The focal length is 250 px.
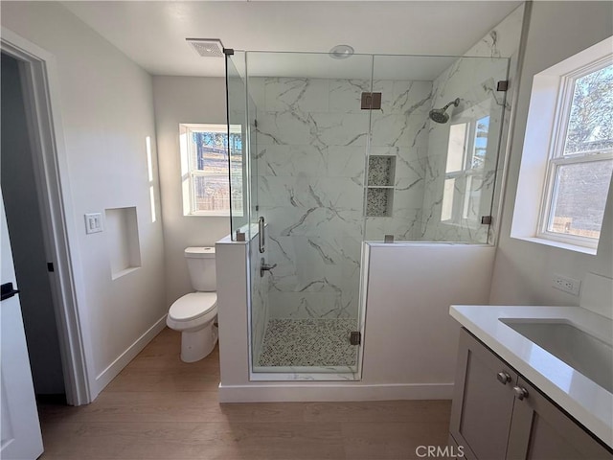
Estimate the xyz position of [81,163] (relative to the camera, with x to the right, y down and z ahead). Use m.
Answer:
(-1.50, -0.45, 1.66)

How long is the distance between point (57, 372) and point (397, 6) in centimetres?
327

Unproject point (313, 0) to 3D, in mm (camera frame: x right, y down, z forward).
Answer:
(42, -1336, 1446)

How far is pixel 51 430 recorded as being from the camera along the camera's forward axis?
4.97ft

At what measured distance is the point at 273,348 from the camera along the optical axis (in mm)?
2230

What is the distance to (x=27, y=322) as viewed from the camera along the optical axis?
66.6 inches

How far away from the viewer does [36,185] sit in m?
1.47

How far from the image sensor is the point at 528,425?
81 centimetres

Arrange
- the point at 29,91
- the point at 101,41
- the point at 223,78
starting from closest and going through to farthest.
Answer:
the point at 29,91, the point at 101,41, the point at 223,78

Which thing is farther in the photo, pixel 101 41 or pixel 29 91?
pixel 101 41

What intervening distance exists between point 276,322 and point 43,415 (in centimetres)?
174

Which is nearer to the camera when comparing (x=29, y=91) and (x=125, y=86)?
(x=29, y=91)

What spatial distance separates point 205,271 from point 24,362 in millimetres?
1287

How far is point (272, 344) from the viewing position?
229cm

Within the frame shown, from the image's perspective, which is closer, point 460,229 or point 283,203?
point 460,229

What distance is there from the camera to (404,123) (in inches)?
87.4

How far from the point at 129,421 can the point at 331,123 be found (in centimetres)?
276

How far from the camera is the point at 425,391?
5.95 ft

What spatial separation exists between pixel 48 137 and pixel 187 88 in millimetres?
1353

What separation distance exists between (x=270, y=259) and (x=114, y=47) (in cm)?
211

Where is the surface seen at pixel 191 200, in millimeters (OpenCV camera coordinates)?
(-1248, -316, 2686)

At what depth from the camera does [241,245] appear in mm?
1613

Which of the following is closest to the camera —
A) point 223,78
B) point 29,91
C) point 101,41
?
point 29,91
